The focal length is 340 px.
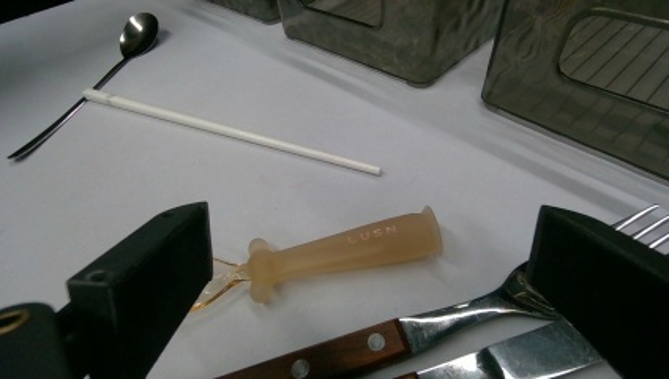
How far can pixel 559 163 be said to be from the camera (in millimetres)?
167

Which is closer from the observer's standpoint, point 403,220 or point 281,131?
point 403,220

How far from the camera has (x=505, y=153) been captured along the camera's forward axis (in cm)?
17.6

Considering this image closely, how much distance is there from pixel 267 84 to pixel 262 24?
10.7 centimetres

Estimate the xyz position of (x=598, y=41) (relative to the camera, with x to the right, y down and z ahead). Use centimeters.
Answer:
(11.7, -6.5, 15.0)

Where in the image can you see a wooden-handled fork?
[474,308]

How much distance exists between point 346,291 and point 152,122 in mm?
187

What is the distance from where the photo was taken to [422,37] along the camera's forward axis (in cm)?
20.0

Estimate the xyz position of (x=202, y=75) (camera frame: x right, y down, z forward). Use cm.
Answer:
(-10.4, -9.1, 27.2)

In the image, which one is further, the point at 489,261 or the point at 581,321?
the point at 489,261

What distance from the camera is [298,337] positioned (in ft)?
0.423

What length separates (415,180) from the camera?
0.563 feet

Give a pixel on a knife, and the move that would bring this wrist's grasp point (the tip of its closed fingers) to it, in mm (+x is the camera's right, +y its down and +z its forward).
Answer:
(505, 356), offset (47, 48, -1)

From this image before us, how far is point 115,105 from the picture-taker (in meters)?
0.258

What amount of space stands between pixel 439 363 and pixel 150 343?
92mm

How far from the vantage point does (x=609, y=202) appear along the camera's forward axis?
5.87 inches

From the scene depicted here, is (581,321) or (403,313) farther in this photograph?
(403,313)

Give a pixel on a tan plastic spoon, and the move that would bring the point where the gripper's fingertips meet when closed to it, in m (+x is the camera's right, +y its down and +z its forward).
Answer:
(347, 243), offset (-0.003, 0.015, 0.024)

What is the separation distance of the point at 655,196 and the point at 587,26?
80 millimetres

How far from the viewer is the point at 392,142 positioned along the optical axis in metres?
0.192
